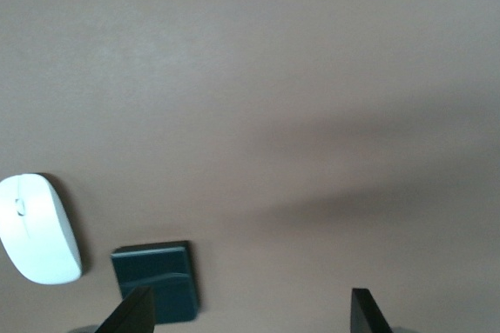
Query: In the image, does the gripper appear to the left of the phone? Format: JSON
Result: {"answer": false}
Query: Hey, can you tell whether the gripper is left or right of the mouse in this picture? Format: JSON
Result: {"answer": "right"}
